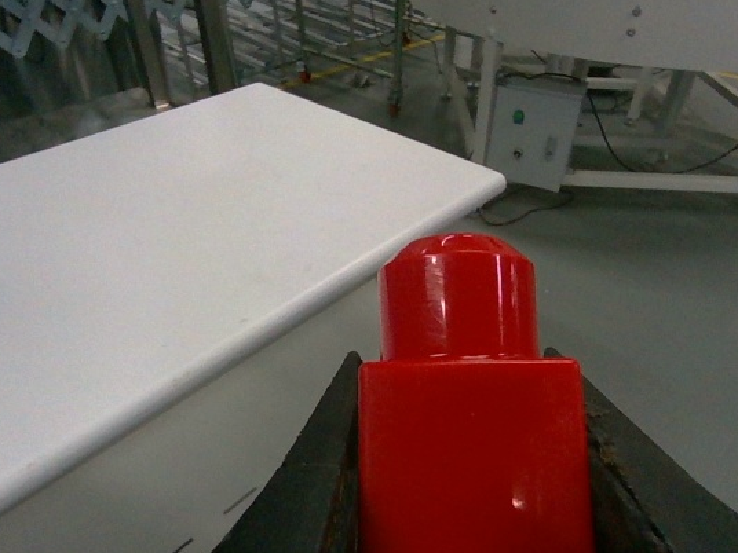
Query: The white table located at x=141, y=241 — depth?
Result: 0.569 m
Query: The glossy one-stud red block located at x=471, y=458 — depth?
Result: 0.071 m
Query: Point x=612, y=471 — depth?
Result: 0.070 m
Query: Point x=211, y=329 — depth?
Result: 0.455 m
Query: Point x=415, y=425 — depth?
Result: 0.072 m
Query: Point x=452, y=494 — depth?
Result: 0.070 m
